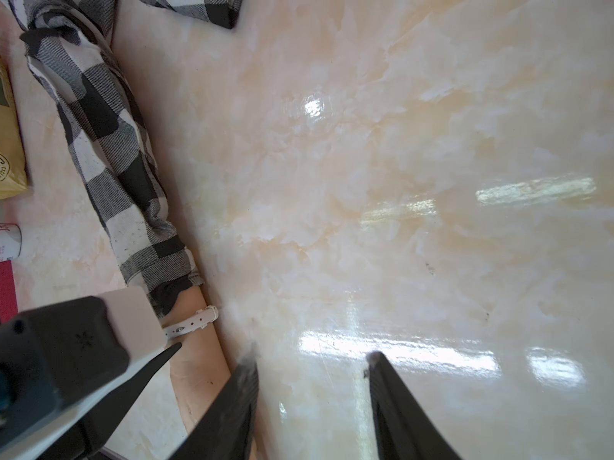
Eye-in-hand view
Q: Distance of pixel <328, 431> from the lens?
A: Maybe 0.196m.
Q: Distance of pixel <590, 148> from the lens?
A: Maybe 0.120m.
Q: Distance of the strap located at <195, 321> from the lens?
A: Maybe 0.227m.
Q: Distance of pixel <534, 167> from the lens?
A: Maybe 0.129m.
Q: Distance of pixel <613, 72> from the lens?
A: Maybe 0.114m.
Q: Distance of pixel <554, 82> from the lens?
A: Maybe 0.123m.
